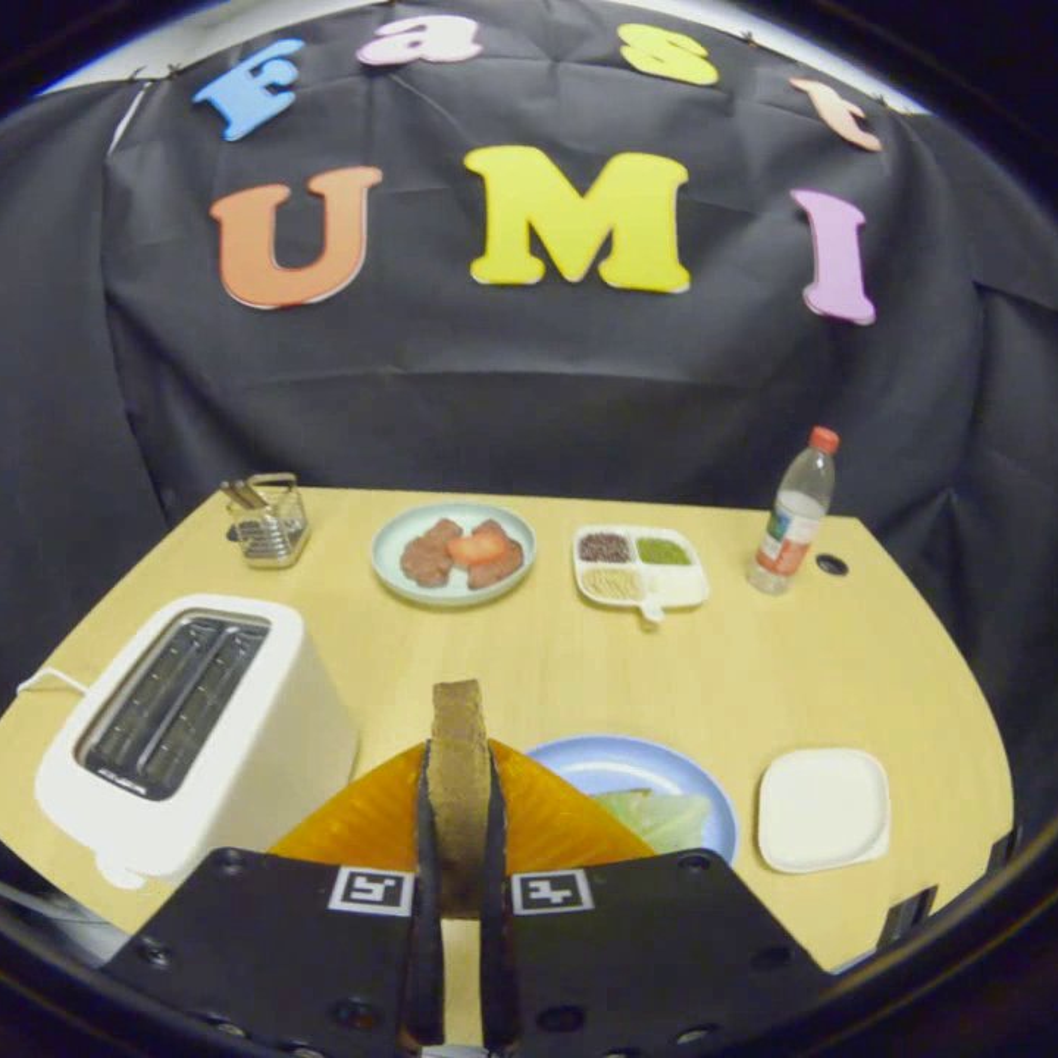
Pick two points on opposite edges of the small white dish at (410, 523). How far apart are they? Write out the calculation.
Physical size: about 20.3 cm
Edge pixels: (372, 553), (535, 553)
Size in the image = 535 - 372 = 163 px
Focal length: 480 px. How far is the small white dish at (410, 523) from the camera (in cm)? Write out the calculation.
Depth = focal length * physical size / size in the image = 480 * 20.3 / 163 = 59.8 cm
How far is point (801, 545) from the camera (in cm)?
45.9
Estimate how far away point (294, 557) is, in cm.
58.8
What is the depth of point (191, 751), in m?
0.170
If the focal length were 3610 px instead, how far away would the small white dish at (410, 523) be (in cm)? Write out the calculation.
Depth = focal length * physical size / size in the image = 3610 * 20.3 / 163 = 449.6 cm
